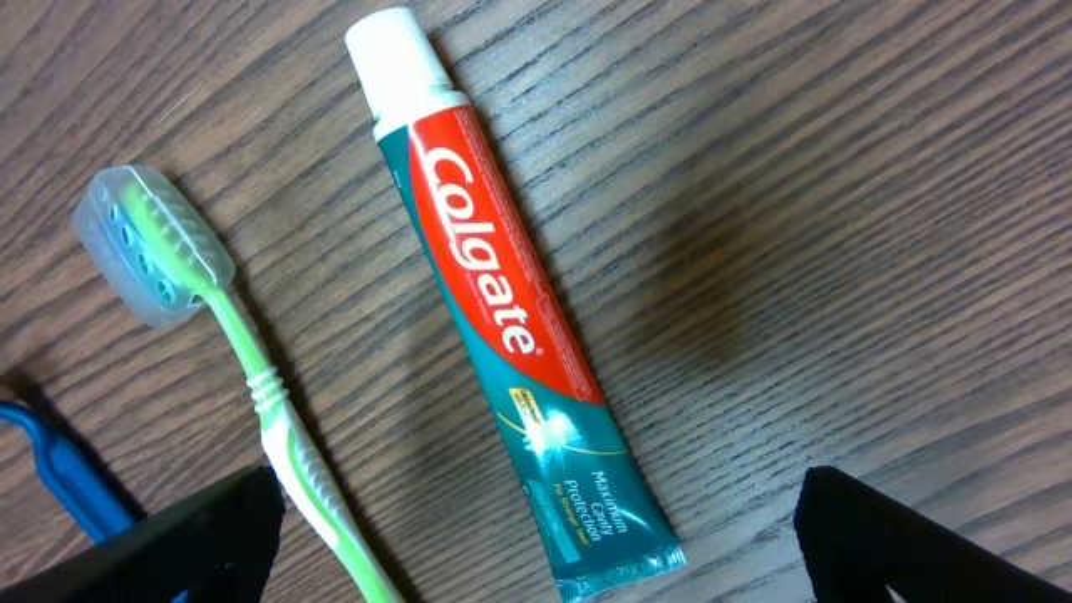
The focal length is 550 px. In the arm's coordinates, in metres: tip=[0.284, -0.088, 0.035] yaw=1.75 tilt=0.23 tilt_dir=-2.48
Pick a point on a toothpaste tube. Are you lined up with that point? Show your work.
Toothpaste tube: at (511, 319)
Where the gripper would land: (545, 423)
Gap right in the image ≈ -0.008 m
Gap up in the image ≈ 0.025 m
Image right, in the arm's axes = (cos(yaw), sin(yaw)) = (cos(1.75), sin(1.75)) = (-0.178, 0.984)
Image up, in the arm's axes = (-sin(yaw), cos(yaw)) = (-0.984, -0.178)
Move = gap right · image right + gap up · image up = -0.008 · (-0.178, 0.984) + 0.025 · (-0.984, -0.178) = (-0.023, -0.012) m
Target = tip + move = (0.284, -0.088) + (-0.023, -0.012) = (0.261, -0.100) m
Distance to move = √((-0.023)² + (-0.012)²) = 0.026 m
Lined up (within 0.02 m)? 0.026 ≥ 0.02, so no
